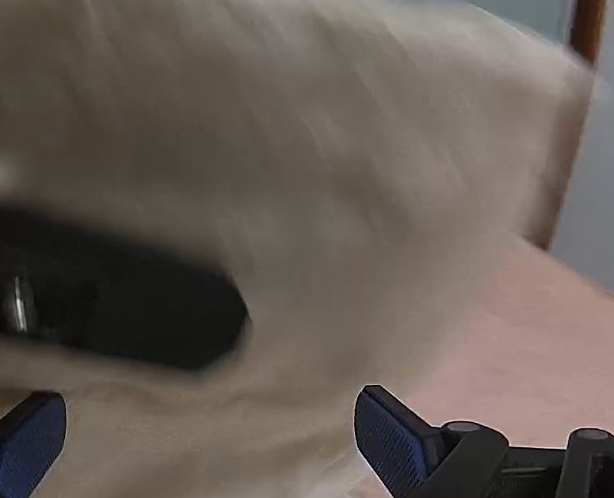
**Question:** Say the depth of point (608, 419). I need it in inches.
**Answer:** 16.2 in

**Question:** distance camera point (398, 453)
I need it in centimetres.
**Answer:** 11.3 cm

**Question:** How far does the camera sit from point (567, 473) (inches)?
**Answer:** 3.1 in

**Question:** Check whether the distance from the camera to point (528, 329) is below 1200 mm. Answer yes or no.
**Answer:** yes

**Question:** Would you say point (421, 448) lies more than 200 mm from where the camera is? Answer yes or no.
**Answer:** no

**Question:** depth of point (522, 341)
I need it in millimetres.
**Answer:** 509 mm

